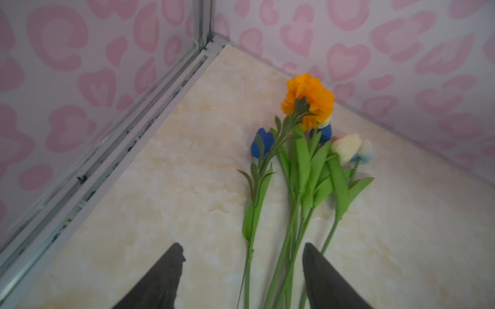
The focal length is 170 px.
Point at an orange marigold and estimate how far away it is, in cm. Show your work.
Pixel: (308, 98)
Endpoints: (287, 82), (326, 119)
Apparent span = sqrt((326 - 287)^2 + (119 - 82)^2) = 54 px
Physical span: about 7.6 cm
Depth = focal length * physical span / apparent span = 170 * 7.6 / 54 = 23.9 cm
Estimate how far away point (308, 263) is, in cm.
8.4
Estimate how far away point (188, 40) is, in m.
0.379
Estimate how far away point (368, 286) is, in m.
0.234
